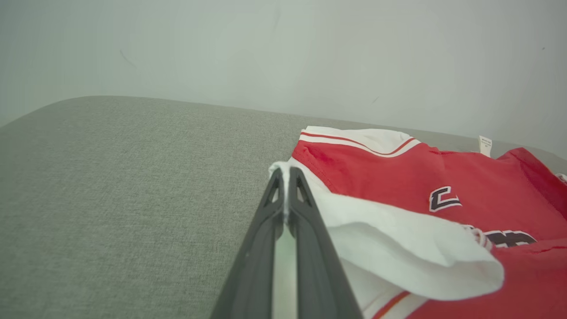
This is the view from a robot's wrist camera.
The depth at the spot at pixel (103,294) is 116 mm.
The spot at pixel (329,110) is at a depth of 506 mm.
As for the spot at pixel (66,281) and the spot at pixel (163,166), the farther away is the spot at pixel (163,166).
The range from the camera to the spot at pixel (184,63) is 426 mm.
Taking depth into account, the spot at pixel (163,166) and the spot at pixel (66,281) are 107 mm apart.
